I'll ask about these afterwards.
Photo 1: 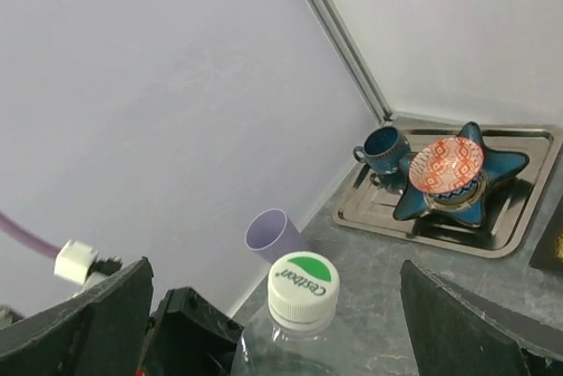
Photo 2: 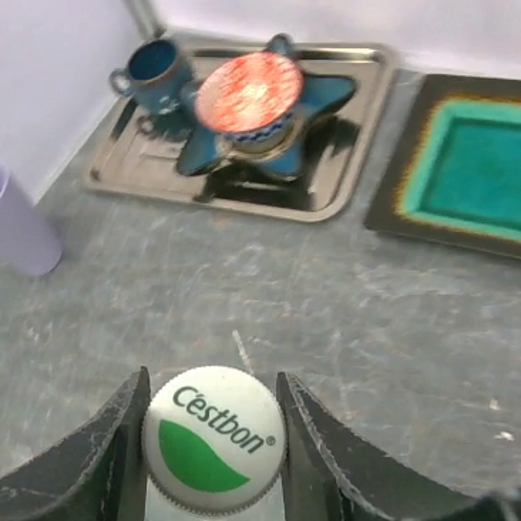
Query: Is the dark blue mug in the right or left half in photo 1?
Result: Right
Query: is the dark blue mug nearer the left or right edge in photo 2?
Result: Left
